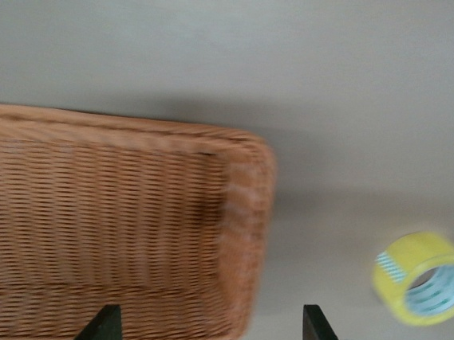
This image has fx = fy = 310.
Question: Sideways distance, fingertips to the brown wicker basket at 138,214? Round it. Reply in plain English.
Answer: The TCP must translate sideways to align with the brown wicker basket at 138,214, by 9 cm left.

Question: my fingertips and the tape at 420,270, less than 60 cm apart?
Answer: Yes

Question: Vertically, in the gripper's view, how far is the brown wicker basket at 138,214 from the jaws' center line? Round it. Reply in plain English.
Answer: In the gripper's frame, the brown wicker basket at 138,214 sits relative to its pointing line, up or down, at 3 cm up.

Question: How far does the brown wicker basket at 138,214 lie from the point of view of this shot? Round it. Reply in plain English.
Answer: The scene depth at the brown wicker basket at 138,214 is 33 cm.

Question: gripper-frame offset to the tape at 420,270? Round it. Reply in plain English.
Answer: Measured from the fingertips in the tool frame, the tape at 420,270 lies 22 cm right, 4 cm down and 18 cm forward.

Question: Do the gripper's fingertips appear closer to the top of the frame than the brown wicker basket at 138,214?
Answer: No.

